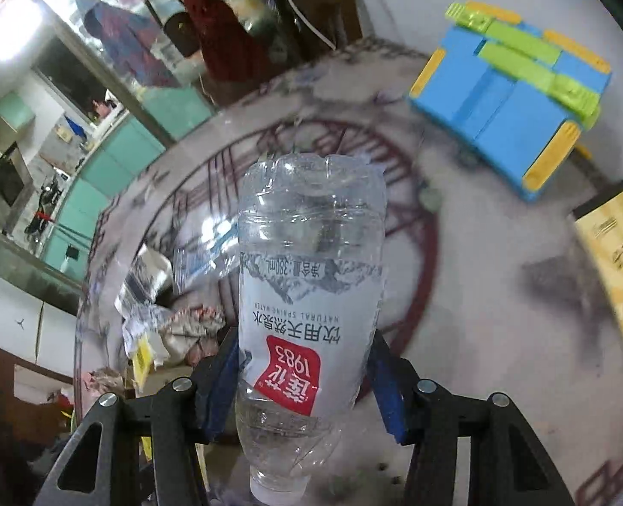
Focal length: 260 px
The camera depth at the spot at pixel (278, 327) is 3 inches.
Judging by eye, the spot at pixel (514, 188) is 8 inches from the camera.
The spot at pixel (452, 194) is at a depth of 9 inches.
Between the spot at pixel (312, 343) and the spot at pixel (467, 203), the one more in the foreground is the spot at pixel (312, 343).
As the crow flies, the spot at pixel (116, 103) to the spot at pixel (312, 343) is 123 inches.
In this image, the depth of the spot at pixel (377, 462) is roughly 6 inches.
The actual distance between the spot at pixel (514, 188) and the spot at pixel (452, 194) is close to 3 inches.
